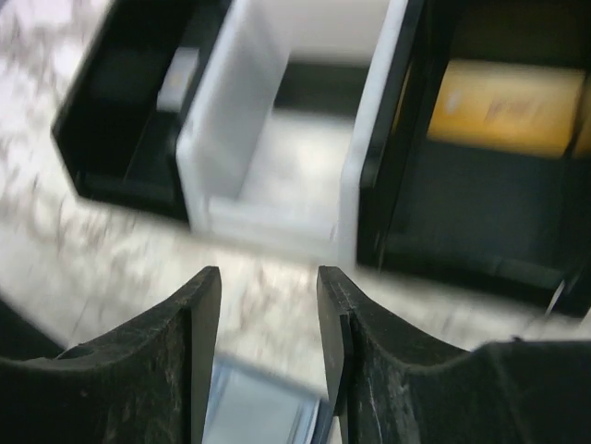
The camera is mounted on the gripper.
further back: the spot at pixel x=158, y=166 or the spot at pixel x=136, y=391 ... The spot at pixel x=158, y=166.
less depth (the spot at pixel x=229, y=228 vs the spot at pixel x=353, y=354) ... The spot at pixel x=353, y=354.
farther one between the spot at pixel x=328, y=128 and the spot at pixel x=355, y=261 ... The spot at pixel x=328, y=128.
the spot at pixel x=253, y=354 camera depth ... 28cm.
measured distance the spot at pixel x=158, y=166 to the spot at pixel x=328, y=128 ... 15cm.
